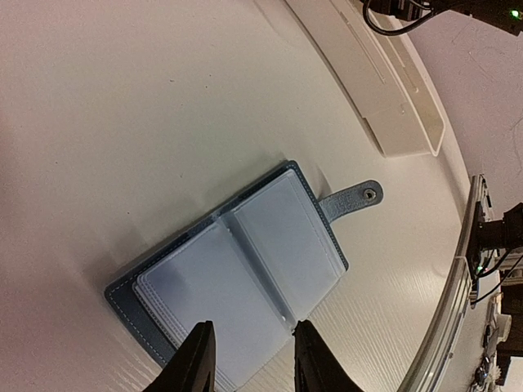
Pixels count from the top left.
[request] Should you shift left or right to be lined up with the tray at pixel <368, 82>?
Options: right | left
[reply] right
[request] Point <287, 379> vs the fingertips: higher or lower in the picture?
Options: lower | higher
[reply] lower
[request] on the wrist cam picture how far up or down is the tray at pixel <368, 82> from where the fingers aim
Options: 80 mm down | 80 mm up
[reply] 80 mm up
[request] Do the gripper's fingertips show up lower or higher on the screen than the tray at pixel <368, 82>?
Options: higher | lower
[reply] lower
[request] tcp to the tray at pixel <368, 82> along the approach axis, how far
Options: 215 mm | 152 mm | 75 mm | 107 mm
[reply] 215 mm
